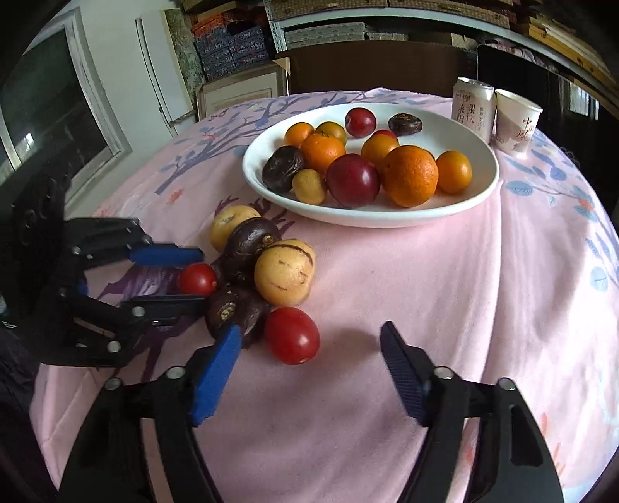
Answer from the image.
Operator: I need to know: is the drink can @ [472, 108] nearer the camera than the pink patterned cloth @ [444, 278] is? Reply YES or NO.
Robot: NO
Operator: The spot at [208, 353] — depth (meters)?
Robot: ~0.087 m
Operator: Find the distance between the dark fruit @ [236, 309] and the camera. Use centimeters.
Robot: ~13.0 cm
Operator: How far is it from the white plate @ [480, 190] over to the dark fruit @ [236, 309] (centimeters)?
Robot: ~18.6 cm
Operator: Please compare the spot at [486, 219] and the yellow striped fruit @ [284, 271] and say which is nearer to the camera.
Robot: the yellow striped fruit @ [284, 271]
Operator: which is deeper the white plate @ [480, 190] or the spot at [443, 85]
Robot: the spot at [443, 85]
